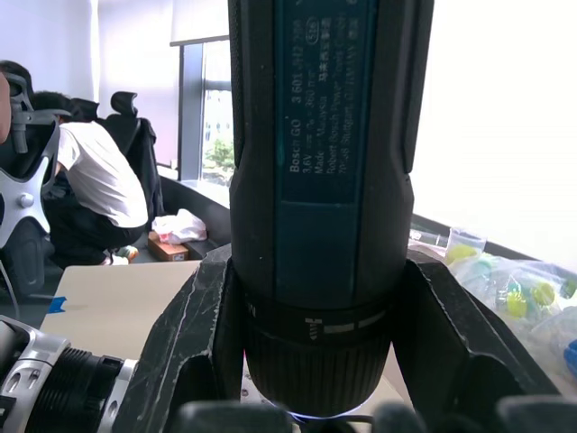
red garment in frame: 0
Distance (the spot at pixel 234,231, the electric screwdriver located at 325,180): 2.2 centimeters
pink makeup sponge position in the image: Pink makeup sponge not found
